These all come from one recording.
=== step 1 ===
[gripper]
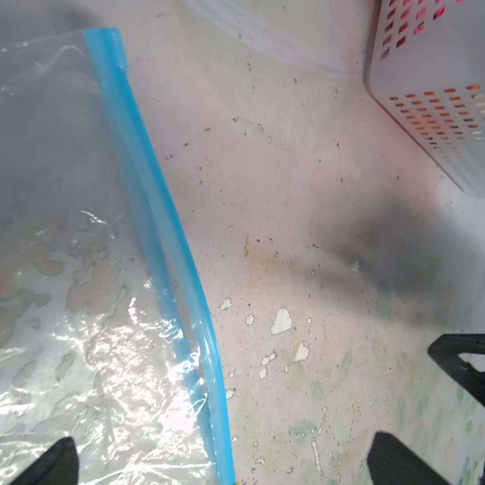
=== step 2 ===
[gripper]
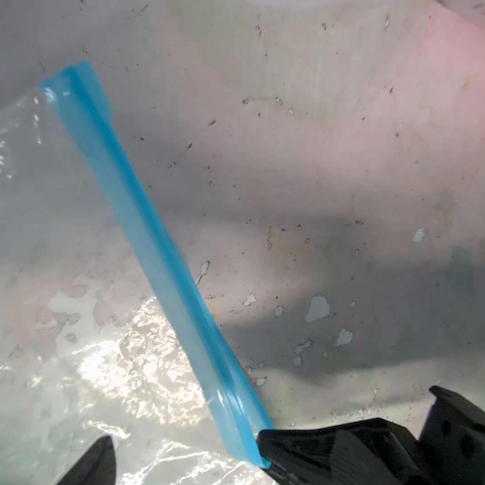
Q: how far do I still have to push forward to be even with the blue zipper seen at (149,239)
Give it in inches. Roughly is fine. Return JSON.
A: {"answer_in": 4}
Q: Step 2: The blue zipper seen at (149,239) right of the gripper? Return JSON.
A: {"answer": false}
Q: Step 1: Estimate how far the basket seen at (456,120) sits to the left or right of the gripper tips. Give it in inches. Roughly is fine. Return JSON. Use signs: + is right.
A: {"right_in": 8}
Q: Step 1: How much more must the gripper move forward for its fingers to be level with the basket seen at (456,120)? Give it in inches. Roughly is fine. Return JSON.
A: {"answer_in": 8}
